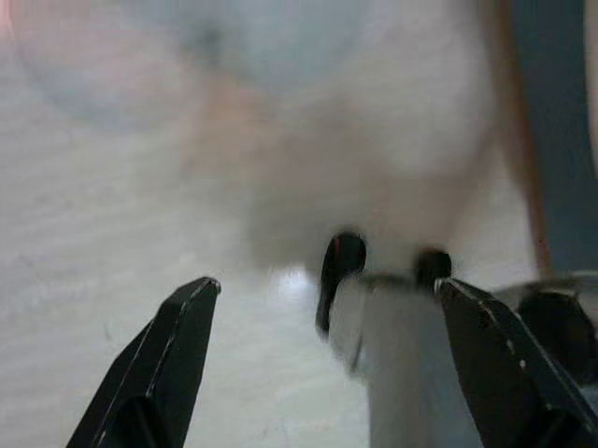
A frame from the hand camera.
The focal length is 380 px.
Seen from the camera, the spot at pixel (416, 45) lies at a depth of 661 mm.
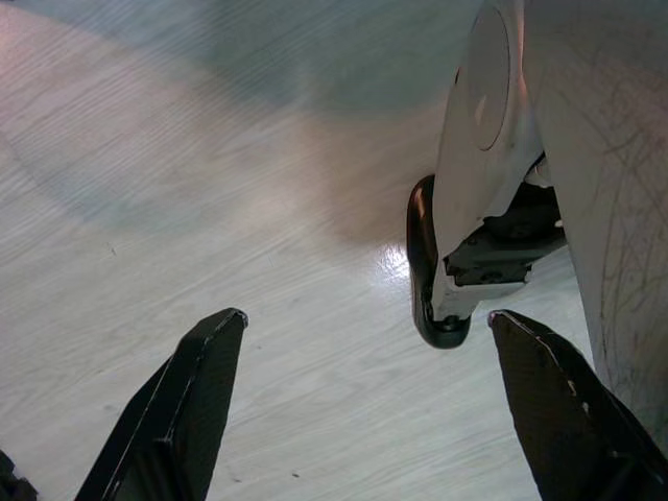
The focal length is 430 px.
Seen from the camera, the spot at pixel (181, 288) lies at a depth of 496 mm.
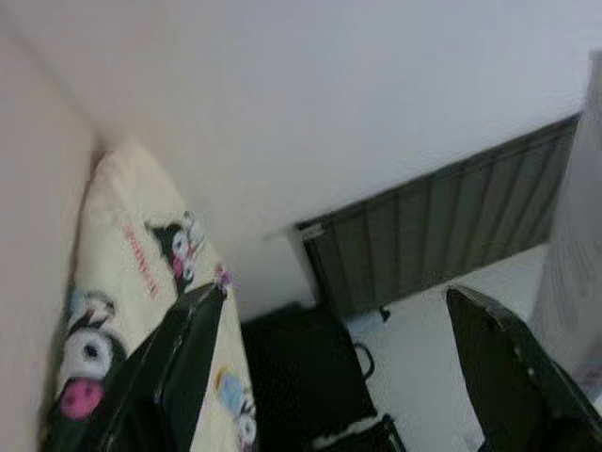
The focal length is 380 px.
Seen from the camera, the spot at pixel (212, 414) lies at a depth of 768 mm.
